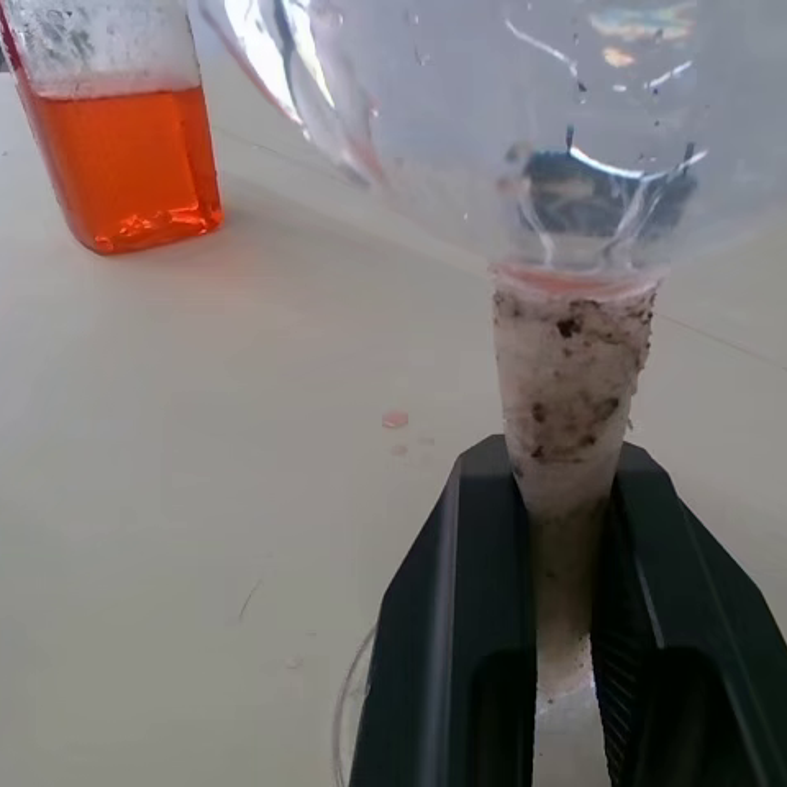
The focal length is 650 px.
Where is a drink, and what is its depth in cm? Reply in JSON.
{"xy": [131, 154], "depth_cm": 23.9}
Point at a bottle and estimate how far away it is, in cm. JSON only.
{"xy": [105, 69], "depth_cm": 22.1}
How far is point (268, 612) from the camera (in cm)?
12.3
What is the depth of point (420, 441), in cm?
16.4
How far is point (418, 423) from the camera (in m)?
0.169
